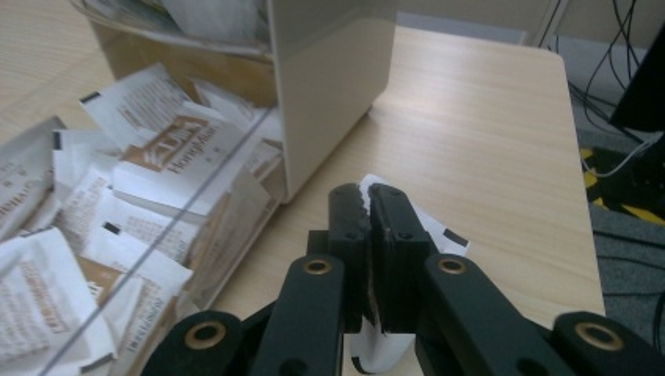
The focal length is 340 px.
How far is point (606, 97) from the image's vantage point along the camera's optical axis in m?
1.602

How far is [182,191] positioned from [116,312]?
5.2cm

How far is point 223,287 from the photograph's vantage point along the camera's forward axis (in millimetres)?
177

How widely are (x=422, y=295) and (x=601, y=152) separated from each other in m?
1.598

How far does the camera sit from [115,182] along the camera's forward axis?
150 mm

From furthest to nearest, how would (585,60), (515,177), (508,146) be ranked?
(585,60) → (508,146) → (515,177)

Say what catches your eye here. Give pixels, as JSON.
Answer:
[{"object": "white paper sachet", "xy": [438, 235]}]

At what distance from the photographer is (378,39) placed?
0.229m

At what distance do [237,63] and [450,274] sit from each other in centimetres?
15.3

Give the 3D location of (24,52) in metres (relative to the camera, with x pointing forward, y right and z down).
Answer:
(0.374, -0.339, -0.149)

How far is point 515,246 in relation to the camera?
19.9 cm

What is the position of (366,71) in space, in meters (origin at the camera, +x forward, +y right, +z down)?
(0.228, 0.023, -0.078)

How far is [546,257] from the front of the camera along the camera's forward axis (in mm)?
193

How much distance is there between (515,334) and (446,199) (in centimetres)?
18.0

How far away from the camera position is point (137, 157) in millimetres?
155

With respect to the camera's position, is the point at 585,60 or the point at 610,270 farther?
the point at 585,60

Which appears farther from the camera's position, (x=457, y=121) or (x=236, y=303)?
(x=457, y=121)

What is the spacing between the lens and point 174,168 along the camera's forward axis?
15.5cm
